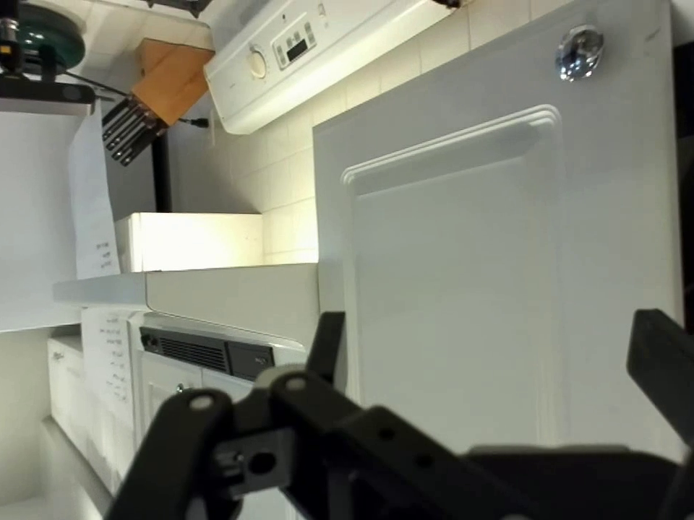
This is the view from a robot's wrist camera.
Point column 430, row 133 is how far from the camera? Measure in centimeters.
About 42 centimeters
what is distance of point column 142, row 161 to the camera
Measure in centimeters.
About 199 centimeters
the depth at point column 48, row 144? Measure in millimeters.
About 1867 millimeters
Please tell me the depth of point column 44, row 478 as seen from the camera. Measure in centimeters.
About 240 centimeters
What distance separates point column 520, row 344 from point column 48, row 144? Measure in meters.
About 1.93 meters
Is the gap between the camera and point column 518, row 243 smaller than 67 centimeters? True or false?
True
